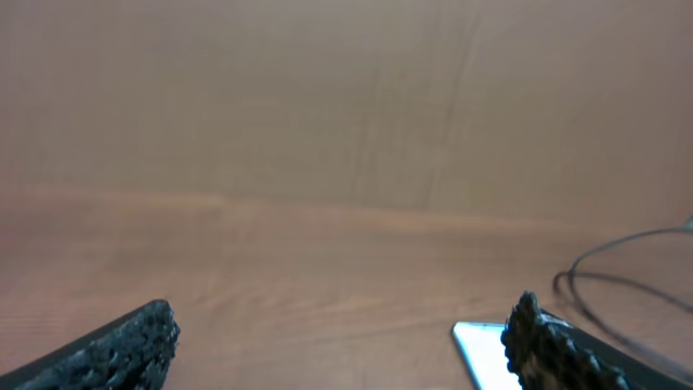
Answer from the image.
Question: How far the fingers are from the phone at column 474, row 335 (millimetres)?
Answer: 335

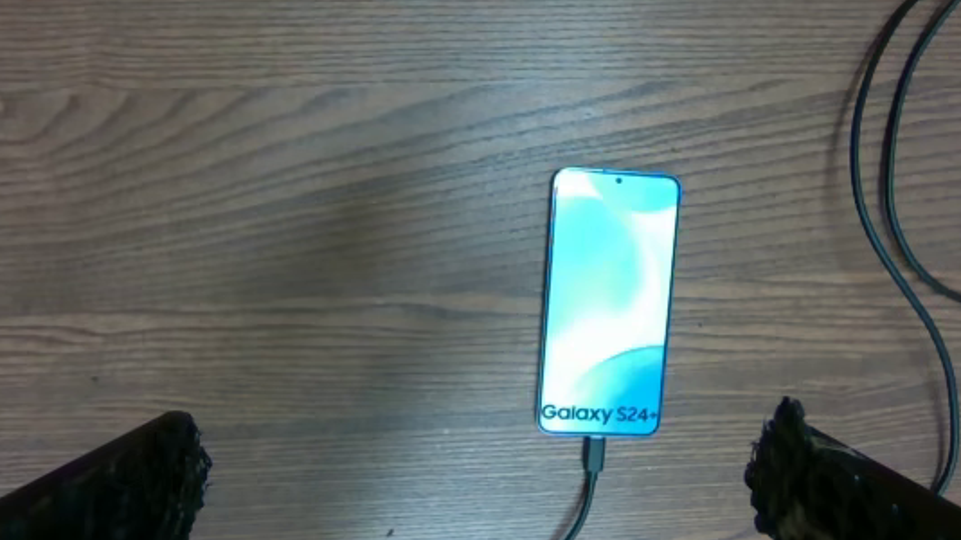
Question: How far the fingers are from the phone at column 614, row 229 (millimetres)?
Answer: 259

